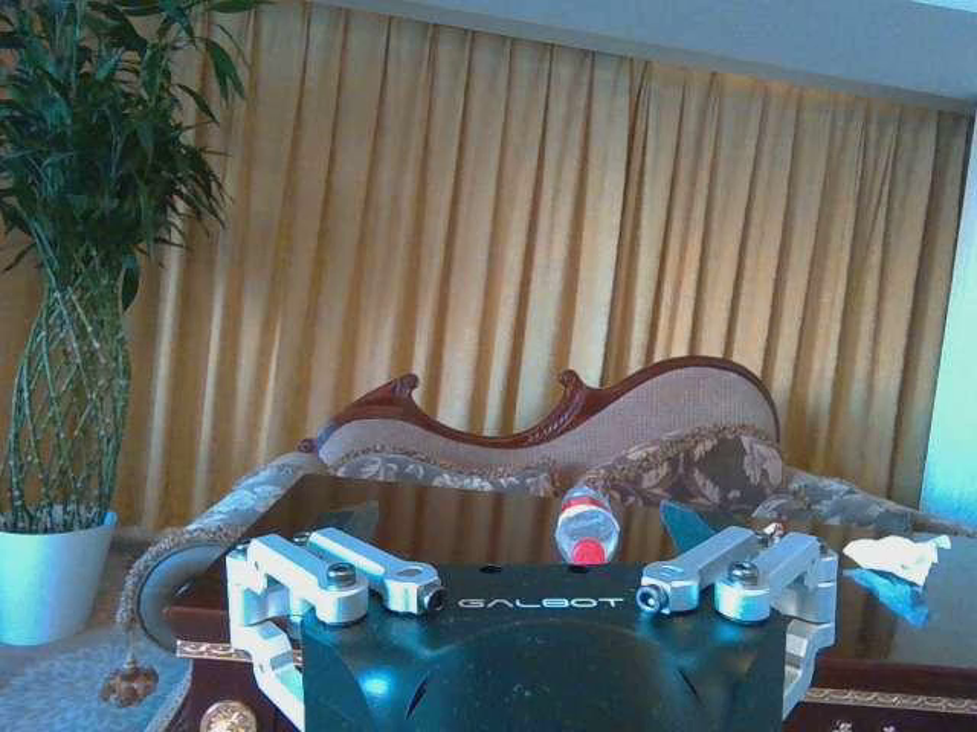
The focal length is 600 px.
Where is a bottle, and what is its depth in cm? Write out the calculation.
Pixel: (583, 528)
Edges: (556, 521), (621, 532)
Span in the image = √((621 - 556)² + (532 - 521)²) = 66 px
Real span ≈ 7.2 cm
Depth = focal length · real span / span in the image = 600 · 7.2 / 66 = 65.5 cm
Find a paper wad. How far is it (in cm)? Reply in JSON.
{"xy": [899, 557], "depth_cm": 74.9}
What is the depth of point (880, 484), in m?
2.845
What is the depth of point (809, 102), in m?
2.753
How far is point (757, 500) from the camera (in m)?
1.877
